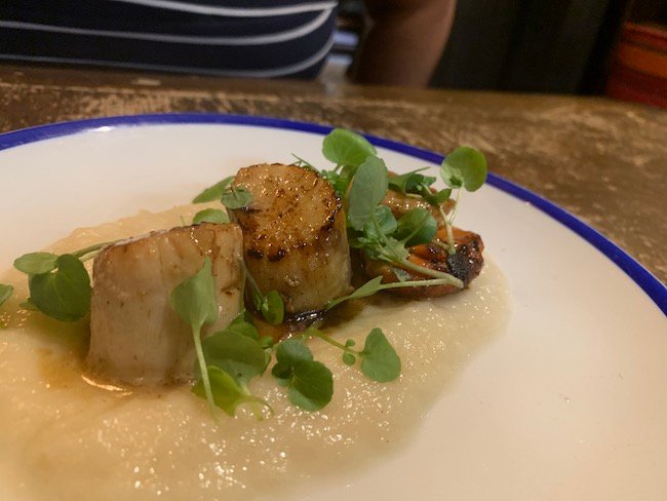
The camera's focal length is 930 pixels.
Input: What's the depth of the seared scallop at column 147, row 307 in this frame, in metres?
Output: 0.201 metres, roughly.
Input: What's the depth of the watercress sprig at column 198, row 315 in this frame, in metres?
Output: 0.198 metres, roughly.
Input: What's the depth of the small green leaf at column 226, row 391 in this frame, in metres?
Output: 0.200 metres, roughly.
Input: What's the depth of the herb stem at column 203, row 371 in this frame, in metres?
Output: 0.197 metres, roughly.
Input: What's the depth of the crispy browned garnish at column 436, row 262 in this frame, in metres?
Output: 0.252 metres, roughly.
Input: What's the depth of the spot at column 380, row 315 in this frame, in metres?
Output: 0.242 metres, roughly.
